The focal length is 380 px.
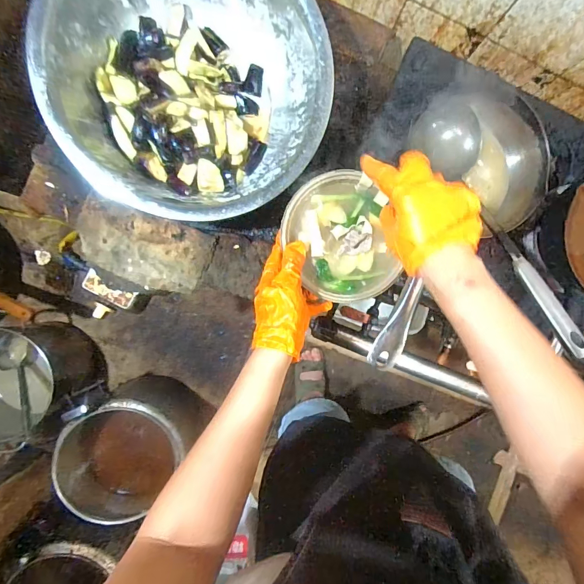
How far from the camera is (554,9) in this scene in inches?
21.25

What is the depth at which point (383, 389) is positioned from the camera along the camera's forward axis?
1.487 meters

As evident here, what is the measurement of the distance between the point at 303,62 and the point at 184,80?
191 mm

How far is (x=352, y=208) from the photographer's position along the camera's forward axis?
0.506 m

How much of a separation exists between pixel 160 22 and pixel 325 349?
44.56 inches

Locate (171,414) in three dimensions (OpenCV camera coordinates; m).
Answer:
(-0.433, 0.450, 1.429)

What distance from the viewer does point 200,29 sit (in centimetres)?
62.8

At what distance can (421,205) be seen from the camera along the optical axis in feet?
1.155

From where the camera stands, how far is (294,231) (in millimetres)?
509

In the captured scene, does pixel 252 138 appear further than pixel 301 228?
Yes

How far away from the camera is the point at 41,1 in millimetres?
517

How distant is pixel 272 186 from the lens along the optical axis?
22.05 inches

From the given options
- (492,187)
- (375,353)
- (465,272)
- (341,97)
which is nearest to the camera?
(465,272)

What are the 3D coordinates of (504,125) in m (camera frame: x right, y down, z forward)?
(0.306, -0.238, 0.518)

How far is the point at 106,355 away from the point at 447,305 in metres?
1.429

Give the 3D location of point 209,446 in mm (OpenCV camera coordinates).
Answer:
(-79, 153, 384)

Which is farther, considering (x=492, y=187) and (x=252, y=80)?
(x=252, y=80)

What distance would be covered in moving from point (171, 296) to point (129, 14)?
3.217ft

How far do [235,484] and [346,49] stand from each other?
0.695m

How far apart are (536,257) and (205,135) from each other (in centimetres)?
57.5

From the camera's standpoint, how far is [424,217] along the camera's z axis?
0.352 meters

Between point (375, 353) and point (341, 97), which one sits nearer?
point (375, 353)

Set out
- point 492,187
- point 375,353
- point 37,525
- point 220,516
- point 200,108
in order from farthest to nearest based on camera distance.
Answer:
point 37,525, point 200,108, point 492,187, point 375,353, point 220,516
